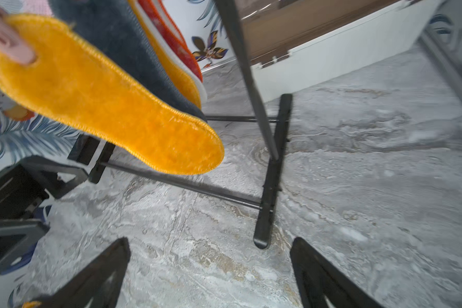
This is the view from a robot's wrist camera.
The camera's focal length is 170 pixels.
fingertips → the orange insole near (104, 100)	4.7 inches
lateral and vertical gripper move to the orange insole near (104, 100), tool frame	left by 3.1 inches; up by 2.4 inches
